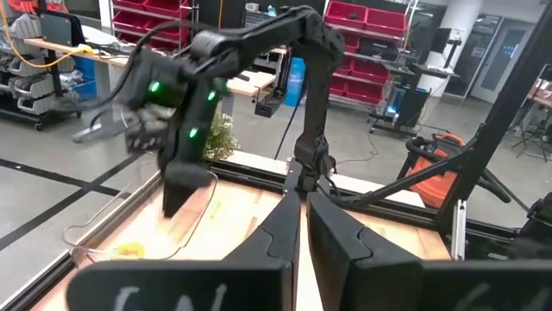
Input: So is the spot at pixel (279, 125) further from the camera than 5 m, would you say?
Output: No
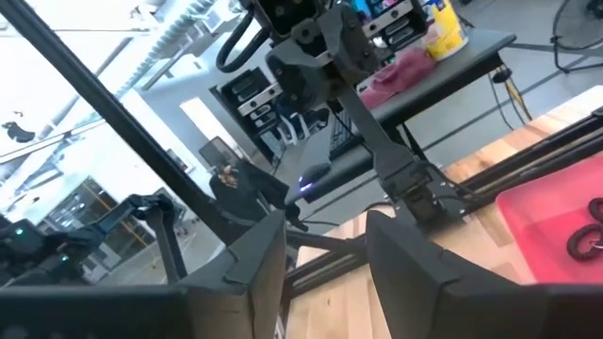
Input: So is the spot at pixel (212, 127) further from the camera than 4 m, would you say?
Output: Yes
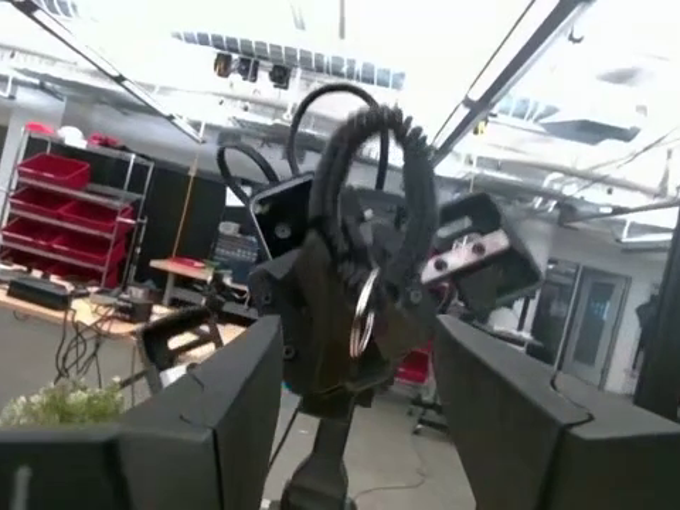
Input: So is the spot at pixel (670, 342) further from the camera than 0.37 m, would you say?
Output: Yes
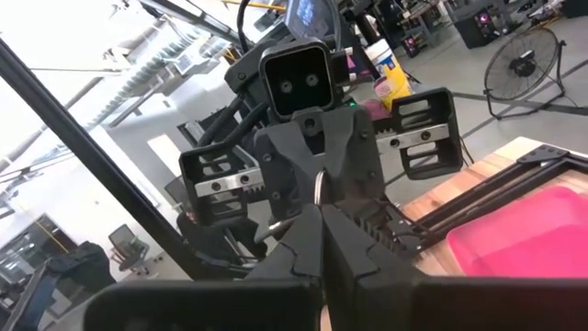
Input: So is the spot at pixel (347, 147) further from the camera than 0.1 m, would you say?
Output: Yes
